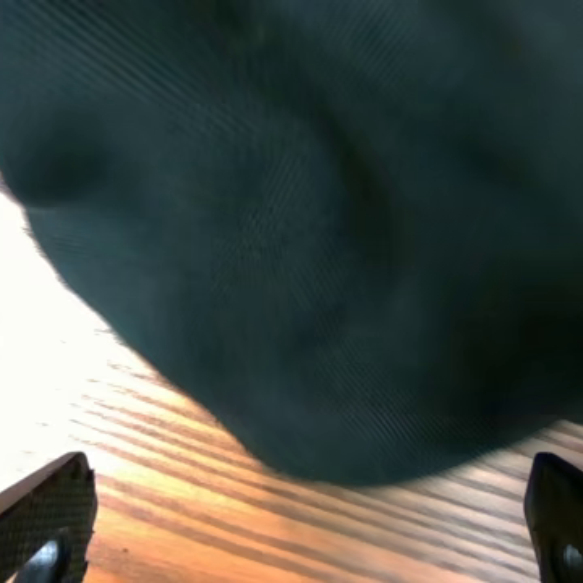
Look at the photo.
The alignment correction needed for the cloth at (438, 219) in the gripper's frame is 1.3 inches right and 1.2 inches up.
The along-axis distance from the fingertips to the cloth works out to 2.2 inches.
